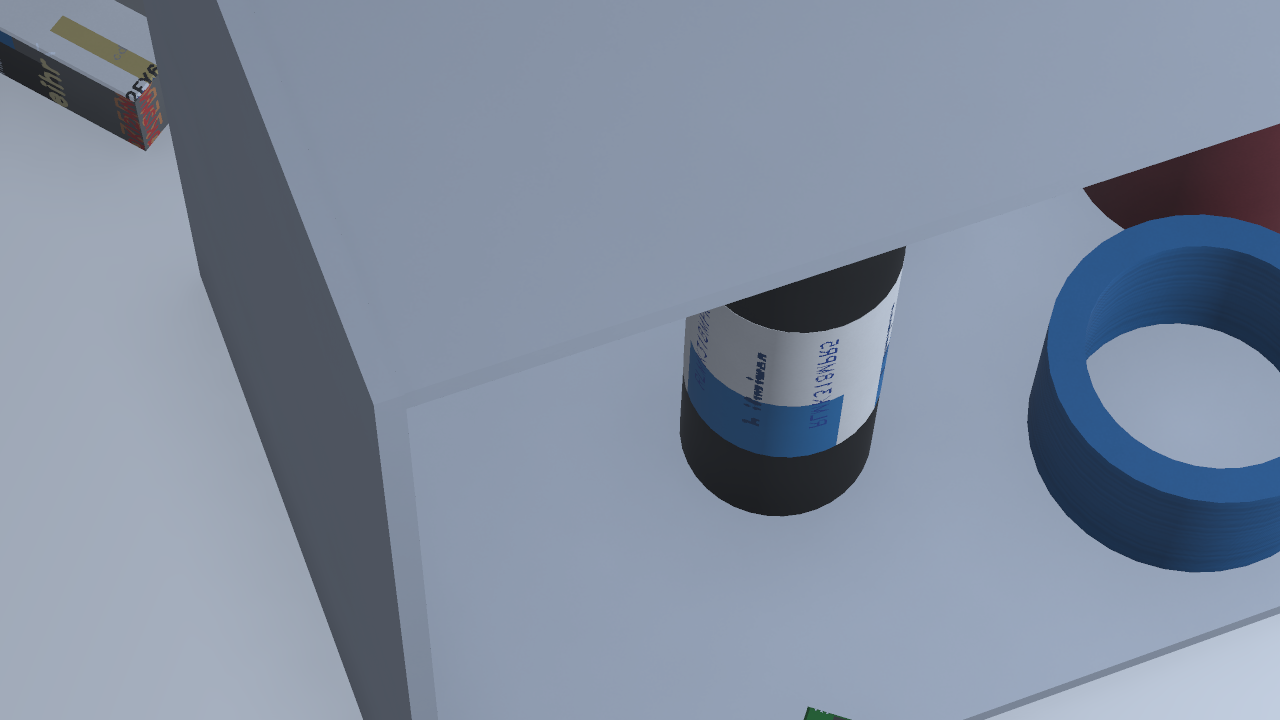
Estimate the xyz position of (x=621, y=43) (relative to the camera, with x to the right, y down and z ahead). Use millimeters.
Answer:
(-4, -68, 677)

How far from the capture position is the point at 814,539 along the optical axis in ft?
3.160

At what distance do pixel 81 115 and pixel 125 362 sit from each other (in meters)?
0.094

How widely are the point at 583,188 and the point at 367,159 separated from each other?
4.6cm

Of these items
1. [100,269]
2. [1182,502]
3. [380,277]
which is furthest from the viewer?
[100,269]

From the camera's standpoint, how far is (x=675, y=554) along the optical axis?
960 mm

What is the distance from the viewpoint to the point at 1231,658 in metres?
0.954

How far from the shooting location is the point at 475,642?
0.945 meters

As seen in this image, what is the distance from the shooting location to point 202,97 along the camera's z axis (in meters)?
0.792

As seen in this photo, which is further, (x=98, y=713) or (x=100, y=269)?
(x=100, y=269)

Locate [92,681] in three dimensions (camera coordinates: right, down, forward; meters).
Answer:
(-0.164, 0.096, 0.944)

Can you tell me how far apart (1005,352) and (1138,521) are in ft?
0.269

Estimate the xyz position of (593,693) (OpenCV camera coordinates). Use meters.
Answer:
(-0.014, 0.099, 0.938)

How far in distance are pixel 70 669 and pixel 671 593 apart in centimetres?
18.2

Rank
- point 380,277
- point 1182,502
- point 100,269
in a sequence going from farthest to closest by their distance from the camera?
1. point 100,269
2. point 1182,502
3. point 380,277

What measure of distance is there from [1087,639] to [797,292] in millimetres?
171

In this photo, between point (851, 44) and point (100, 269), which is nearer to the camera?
point (851, 44)

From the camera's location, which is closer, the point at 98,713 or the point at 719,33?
the point at 719,33

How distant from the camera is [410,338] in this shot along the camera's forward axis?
641mm

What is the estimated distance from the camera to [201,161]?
86.0 centimetres

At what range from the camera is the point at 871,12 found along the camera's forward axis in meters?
0.682

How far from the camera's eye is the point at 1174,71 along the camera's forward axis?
2.217 feet

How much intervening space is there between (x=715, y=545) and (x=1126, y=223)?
176 mm
